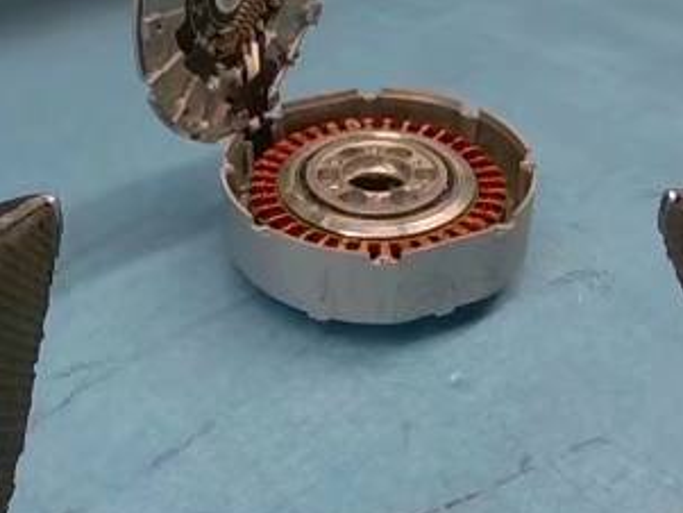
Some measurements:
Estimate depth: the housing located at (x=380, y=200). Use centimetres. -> Maybe 26.1 centimetres.
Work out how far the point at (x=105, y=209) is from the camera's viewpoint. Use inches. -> Its depth is about 12.0 inches.
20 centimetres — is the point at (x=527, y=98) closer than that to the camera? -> no
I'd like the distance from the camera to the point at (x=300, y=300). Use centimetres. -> It's about 25.0 centimetres away.
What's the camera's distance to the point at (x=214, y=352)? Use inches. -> Approximately 9.9 inches.
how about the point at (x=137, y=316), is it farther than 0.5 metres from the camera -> no
